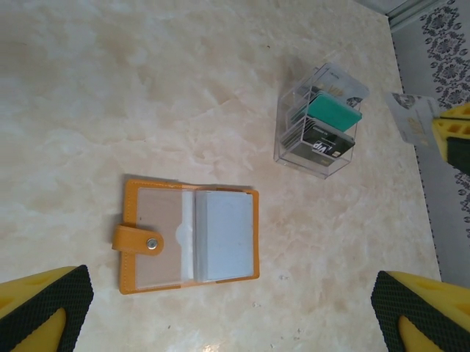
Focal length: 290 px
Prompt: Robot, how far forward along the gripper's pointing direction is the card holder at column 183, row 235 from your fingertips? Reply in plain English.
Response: Projected onto the approach axis, the distance from the fingertips to the card holder at column 183, row 235 comes to 16.6 cm.

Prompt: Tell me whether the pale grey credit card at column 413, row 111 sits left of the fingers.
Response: no

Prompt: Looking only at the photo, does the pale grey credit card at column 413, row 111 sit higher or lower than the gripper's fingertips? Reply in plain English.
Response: In the photo, the pale grey credit card at column 413, row 111 appears higher than the gripper's fingertips.

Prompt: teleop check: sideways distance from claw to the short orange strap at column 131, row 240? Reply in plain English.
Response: I need to move sideways to line up with the short orange strap at column 131, row 240, and the move is 8.9 cm left.

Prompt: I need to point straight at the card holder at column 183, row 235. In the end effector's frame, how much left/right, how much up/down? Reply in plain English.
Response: Aligning the claw with the card holder at column 183, row 235 in the tool frame takes 4.8 cm left and 10.6 cm down.

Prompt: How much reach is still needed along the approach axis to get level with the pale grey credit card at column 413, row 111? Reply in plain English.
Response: The pale grey credit card at column 413, row 111 lies ahead of the gripper tips, along the gripper axis, by 21.6 cm.

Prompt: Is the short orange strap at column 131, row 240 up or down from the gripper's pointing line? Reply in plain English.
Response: In gripper coordinates, the vertical direction toward the short orange strap at column 131, row 240 is down.

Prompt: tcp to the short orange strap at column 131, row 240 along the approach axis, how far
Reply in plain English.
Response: For the fingertips to be even with the short orange strap at column 131, row 240, the arm must advance 13.5 cm.

